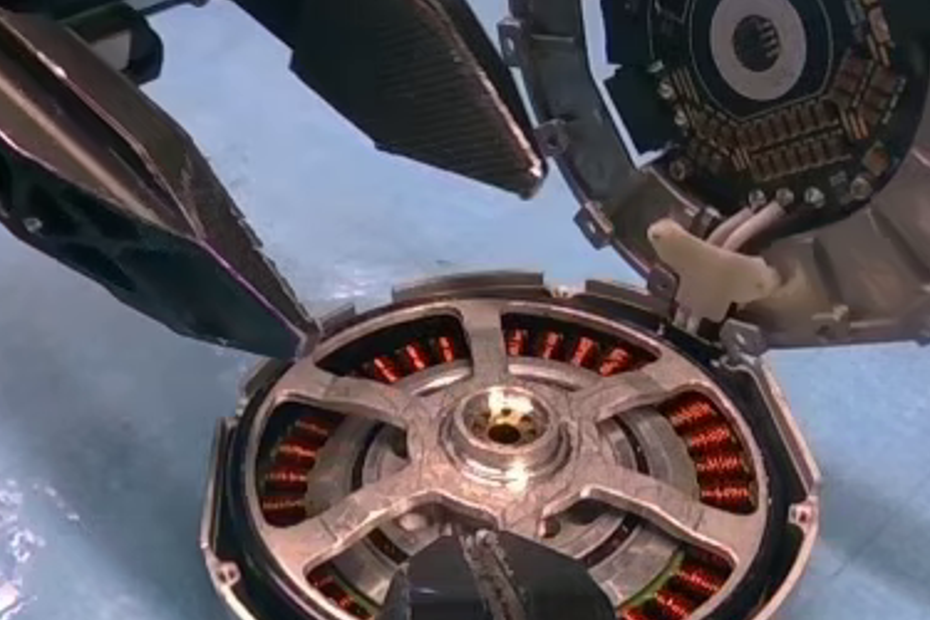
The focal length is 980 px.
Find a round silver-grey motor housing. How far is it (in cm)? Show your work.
Pixel: (527, 407)
Opposite edges: (205, 512), (818, 494)
Apparent size = √((818 - 205)² + (512 - 494)²) = 613 px
Actual size ≈ 9.1 cm
Distance from the camera = focal length × actual size / apparent size = 980 × 9.1 / 613 = 14.5 cm
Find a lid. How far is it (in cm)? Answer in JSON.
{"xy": [834, 122], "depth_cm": 13.2}
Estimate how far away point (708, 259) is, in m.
0.16
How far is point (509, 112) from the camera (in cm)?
15.3
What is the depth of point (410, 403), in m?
0.16
